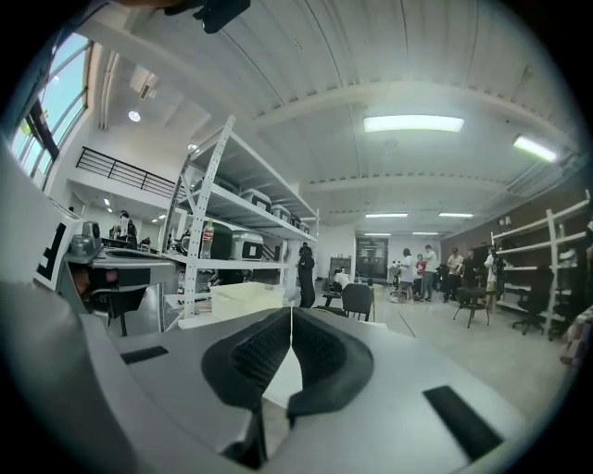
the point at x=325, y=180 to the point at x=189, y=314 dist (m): 3.2
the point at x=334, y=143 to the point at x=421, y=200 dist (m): 3.0
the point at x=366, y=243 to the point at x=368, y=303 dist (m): 4.2
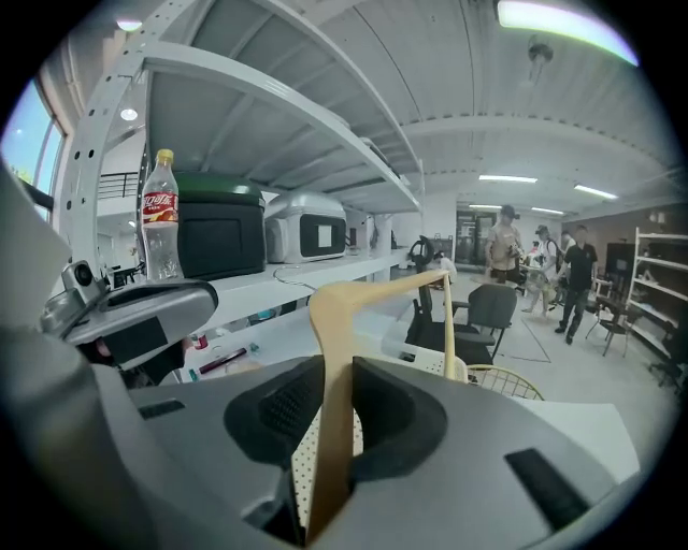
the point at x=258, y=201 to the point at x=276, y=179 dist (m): 0.5
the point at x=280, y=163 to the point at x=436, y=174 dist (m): 4.0
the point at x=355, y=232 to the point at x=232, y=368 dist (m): 4.5
